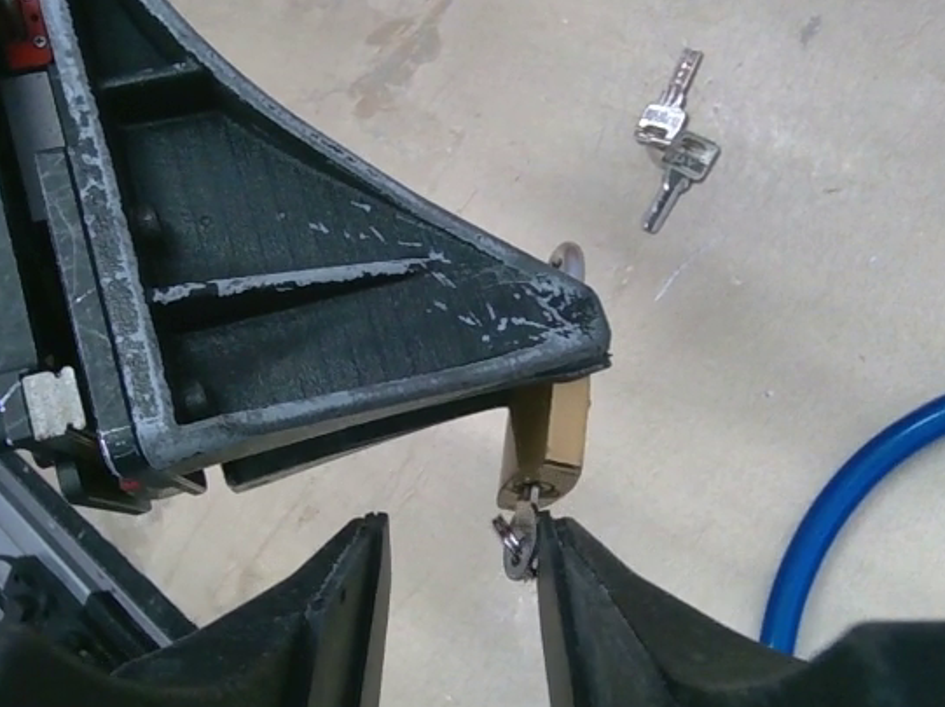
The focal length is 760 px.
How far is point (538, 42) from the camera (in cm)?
34.0
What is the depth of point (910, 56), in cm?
26.4
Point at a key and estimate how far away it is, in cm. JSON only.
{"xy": [662, 121], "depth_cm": 30.5}
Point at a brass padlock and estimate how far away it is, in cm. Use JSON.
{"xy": [549, 405], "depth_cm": 14.3}
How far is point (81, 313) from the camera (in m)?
0.107
